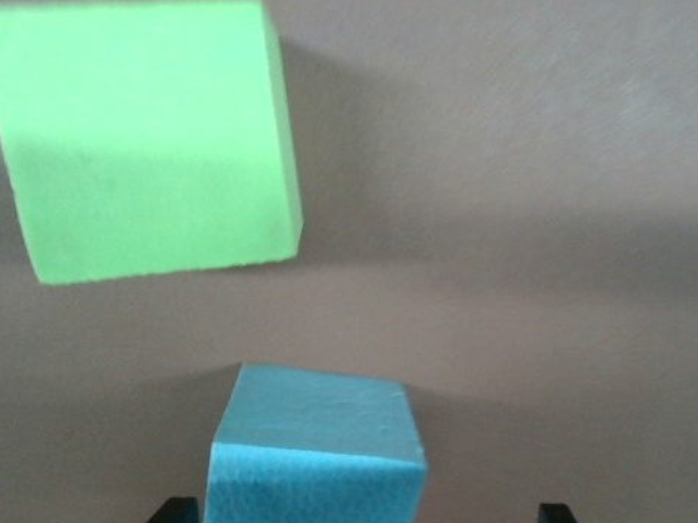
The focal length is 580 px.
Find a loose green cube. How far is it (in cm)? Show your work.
Pixel: (134, 137)
Edges: (122, 2), (152, 274)
Apparent size = √((152 - 122)² + (274 - 2)²) = 274 px
Real size ≈ 5.8 cm
Distance from the camera = focal length · real size / apparent size = 580 · 5.8 / 274 = 12.3 cm
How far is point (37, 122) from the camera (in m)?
0.122
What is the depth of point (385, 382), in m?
0.211
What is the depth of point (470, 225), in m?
0.201
